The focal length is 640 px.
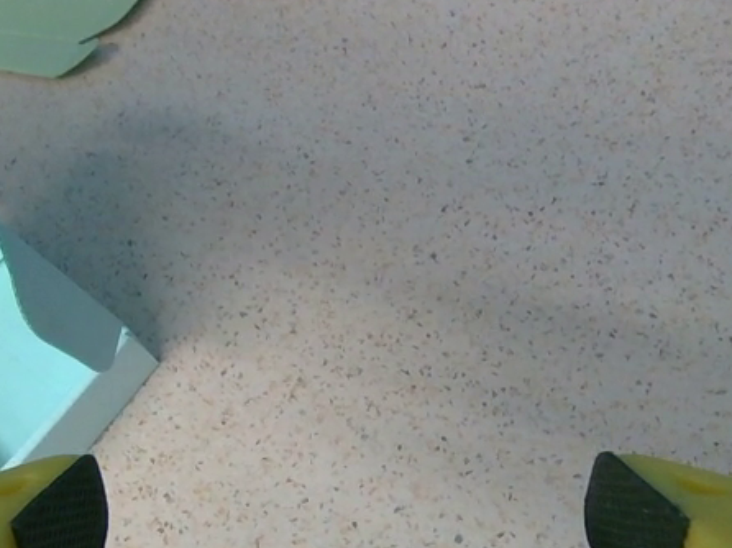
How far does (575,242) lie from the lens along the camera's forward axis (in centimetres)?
34.8

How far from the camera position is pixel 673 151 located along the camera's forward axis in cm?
36.5

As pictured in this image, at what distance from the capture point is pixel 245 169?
1.347 ft

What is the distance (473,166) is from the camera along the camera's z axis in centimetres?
38.2

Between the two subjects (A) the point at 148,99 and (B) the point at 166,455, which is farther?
(A) the point at 148,99

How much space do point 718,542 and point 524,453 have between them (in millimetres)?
242

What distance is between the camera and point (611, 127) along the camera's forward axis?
380 mm

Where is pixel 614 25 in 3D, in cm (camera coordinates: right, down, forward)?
(16.2, -16.3, 41.9)

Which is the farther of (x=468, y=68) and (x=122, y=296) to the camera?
(x=468, y=68)

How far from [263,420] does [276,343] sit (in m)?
0.042

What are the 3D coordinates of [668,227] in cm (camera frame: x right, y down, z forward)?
(15.9, -2.5, 34.3)

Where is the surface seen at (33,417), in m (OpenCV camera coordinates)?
(-0.183, 0.079, 0.347)

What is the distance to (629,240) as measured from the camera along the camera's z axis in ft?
1.124

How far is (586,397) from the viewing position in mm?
307

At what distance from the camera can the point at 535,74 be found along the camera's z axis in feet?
1.343

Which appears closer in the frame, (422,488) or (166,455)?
(422,488)

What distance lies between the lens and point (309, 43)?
0.459 m

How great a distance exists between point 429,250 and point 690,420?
0.492 feet

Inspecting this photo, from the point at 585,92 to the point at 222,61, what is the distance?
0.255m

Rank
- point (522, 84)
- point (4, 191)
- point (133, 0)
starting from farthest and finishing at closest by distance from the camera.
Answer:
point (133, 0), point (4, 191), point (522, 84)

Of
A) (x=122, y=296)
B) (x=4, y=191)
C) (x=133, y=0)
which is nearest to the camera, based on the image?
(x=122, y=296)

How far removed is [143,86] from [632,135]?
0.339 metres

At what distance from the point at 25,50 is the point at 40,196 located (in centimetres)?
16.3
